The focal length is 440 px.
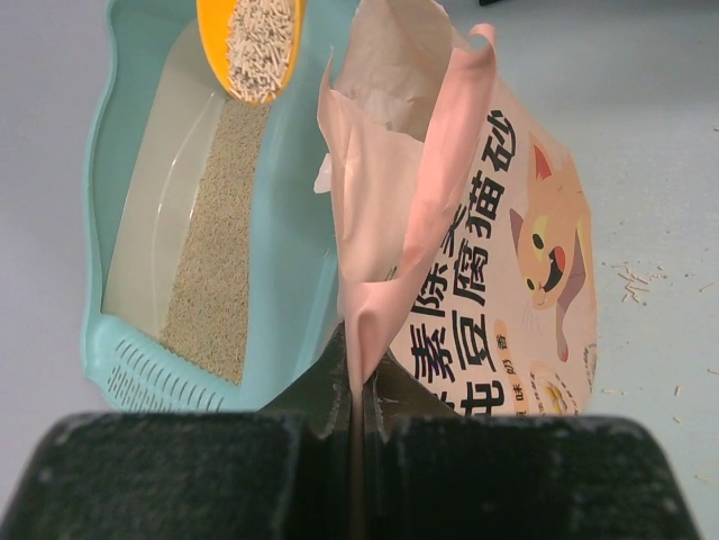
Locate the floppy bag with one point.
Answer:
(494, 282)

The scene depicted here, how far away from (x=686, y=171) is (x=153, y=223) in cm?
54.9

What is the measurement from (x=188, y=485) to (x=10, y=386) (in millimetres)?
632

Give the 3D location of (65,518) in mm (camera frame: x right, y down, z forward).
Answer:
(-21, 17, 30)

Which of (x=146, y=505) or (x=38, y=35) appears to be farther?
(x=38, y=35)

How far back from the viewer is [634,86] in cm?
33.5

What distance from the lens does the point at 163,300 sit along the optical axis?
0.571 meters

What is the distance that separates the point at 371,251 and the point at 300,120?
0.229 m

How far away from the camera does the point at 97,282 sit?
48.6 centimetres

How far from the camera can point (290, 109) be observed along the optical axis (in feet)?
1.012

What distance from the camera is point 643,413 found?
0.305 meters

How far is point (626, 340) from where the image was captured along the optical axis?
1.037 feet

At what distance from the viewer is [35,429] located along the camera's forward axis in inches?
21.08

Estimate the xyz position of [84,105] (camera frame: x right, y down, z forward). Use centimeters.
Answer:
(-33.9, -20.4, 52.8)

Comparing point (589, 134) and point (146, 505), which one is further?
point (589, 134)

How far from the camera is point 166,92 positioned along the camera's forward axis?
522mm

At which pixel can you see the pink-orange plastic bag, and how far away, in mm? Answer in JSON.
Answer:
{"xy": [494, 259], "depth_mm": 201}

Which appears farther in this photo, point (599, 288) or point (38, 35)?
point (38, 35)

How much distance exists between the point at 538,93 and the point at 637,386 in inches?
9.68
